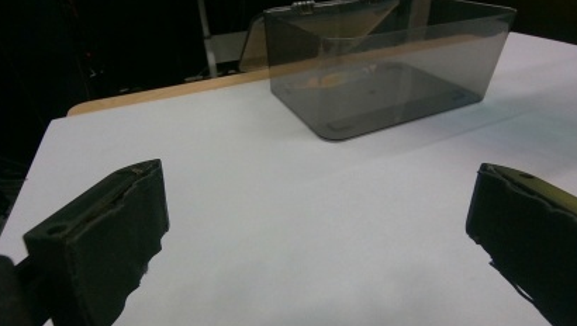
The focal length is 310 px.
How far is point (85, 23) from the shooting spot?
146.8cm

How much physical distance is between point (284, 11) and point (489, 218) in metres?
0.367

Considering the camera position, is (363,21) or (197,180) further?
(363,21)

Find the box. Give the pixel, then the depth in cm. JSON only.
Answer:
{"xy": [384, 62], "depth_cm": 27.2}

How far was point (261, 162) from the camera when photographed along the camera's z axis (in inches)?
11.09

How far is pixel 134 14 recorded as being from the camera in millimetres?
1451

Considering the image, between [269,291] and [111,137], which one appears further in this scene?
[111,137]

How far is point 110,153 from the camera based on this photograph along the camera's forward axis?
30.3 centimetres

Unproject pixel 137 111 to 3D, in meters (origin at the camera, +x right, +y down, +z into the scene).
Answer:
(-0.188, -0.064, 0.378)

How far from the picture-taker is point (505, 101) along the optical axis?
14.27 inches

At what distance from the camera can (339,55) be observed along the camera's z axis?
253 mm

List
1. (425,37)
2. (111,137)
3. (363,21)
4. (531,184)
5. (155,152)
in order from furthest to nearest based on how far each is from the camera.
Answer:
1. (363,21)
2. (111,137)
3. (155,152)
4. (425,37)
5. (531,184)

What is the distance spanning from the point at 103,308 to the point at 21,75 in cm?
155.6

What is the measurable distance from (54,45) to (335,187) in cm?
139.4

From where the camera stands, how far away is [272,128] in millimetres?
332

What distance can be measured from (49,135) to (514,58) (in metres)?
0.658

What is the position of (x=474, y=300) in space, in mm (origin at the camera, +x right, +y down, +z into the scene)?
(104, 76, 169)

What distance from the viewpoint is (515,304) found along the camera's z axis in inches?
6.54
